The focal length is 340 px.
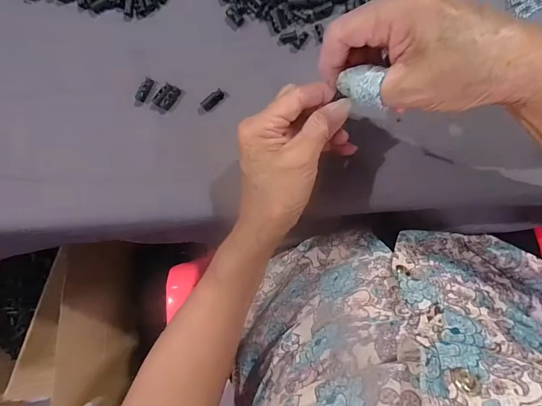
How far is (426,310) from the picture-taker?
0.733 feet

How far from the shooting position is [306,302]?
326 mm

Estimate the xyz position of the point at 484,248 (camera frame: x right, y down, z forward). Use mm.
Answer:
(218, 47, 347)

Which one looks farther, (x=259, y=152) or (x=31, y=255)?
(x=31, y=255)

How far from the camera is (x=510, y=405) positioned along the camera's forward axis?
16.8 centimetres

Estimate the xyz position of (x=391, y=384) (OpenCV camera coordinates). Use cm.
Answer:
(6.8, 10.2, 19.1)

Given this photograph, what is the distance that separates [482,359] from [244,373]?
233 millimetres

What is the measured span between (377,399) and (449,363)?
4.4cm

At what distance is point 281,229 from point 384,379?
11.2 centimetres

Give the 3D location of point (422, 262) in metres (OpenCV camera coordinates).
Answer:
(0.136, 0.054, 0.305)

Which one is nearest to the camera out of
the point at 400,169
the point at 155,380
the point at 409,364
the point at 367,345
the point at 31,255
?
the point at 409,364

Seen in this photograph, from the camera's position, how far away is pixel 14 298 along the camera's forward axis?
0.769 meters

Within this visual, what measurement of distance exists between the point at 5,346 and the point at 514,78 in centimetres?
102.8

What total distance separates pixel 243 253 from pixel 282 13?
230mm

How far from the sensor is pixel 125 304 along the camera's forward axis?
75.6 centimetres

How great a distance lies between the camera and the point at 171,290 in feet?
1.194

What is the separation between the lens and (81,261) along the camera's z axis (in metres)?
0.644

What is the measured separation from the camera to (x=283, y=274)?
36.9 centimetres

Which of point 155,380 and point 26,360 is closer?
point 155,380

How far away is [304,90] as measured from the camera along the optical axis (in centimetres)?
24.9

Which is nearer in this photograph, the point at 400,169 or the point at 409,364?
the point at 409,364

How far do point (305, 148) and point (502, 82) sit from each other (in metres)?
0.119

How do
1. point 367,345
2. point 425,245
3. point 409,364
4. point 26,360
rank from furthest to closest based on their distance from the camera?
1. point 26,360
2. point 425,245
3. point 367,345
4. point 409,364
